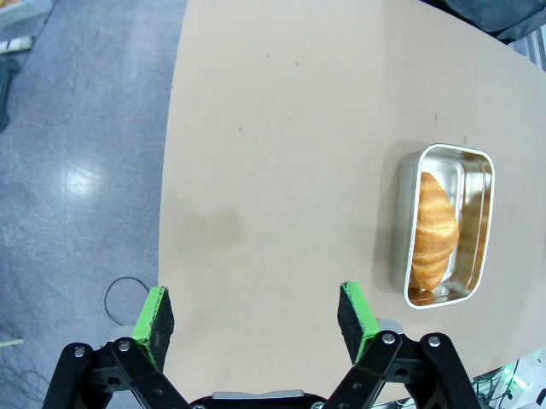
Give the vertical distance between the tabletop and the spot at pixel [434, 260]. 46 mm.
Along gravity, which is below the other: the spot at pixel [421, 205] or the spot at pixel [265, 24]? The spot at pixel [265, 24].
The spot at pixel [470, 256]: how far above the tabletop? 35 mm.
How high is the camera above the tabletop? 327 mm.
